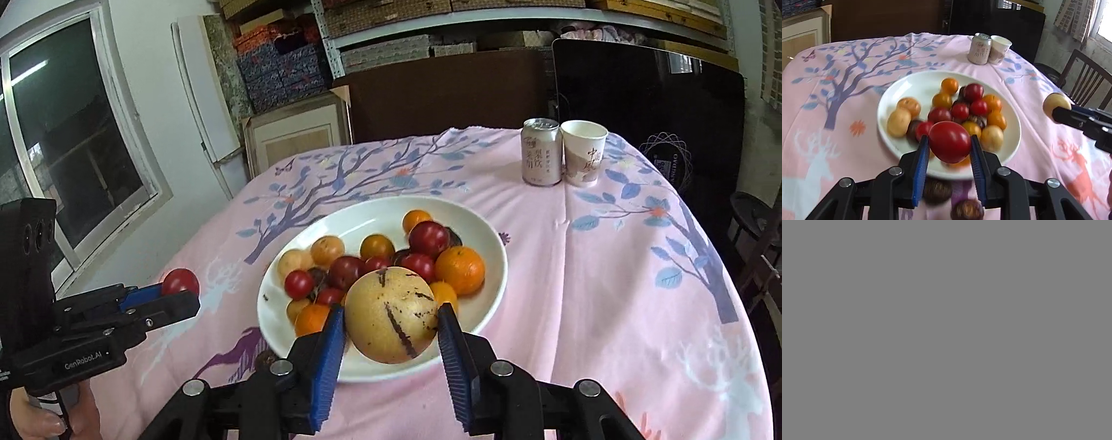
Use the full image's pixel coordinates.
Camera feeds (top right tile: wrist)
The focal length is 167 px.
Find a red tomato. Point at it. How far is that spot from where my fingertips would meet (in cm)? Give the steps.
Where the fingertips would meet: at (948, 142), depth ≈ 13.1 cm
Red tomato: at (950, 145), depth ≈ 10.9 cm
Forward = object depth − fingertip depth = 10.9 − 13.1 = -2.2 cm
Right of the fingertips ≈ 0.2 cm
Down from the fingertips ≈ -0.3 cm
Total distance = √(forward² + right² + down²) = √((-2.2)² + 0.2² + (-0.3)²) = 2.2 cm
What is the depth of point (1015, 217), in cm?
4.7
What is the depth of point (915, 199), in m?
0.063
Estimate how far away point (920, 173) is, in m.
0.082
